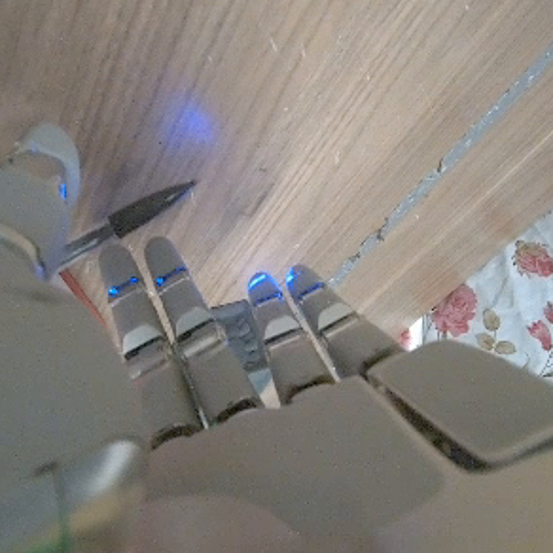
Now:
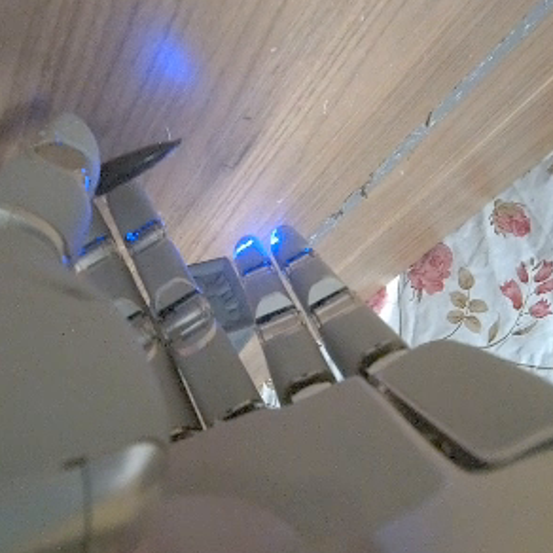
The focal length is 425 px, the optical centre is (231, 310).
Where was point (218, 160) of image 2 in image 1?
[237, 208]
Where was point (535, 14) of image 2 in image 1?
[537, 66]
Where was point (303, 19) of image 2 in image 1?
[312, 81]
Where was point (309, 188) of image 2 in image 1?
[325, 233]
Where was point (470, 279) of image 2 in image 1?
[496, 320]
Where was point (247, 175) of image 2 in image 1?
[264, 222]
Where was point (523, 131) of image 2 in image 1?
[539, 174]
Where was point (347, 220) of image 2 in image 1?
[365, 263]
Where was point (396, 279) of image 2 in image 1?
[419, 321]
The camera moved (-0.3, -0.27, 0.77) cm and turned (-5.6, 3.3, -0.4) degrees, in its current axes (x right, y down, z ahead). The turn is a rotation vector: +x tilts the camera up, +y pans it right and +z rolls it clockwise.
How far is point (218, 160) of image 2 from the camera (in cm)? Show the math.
In image 1: (237, 208)
Lens distortion: small, but non-square pixels can throw off triangulation
Depth ≈ 21.9 cm
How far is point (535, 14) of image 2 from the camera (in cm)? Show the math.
In image 1: (537, 66)
Lens distortion: small, but non-square pixels can throw off triangulation
Depth ≈ 24.0 cm
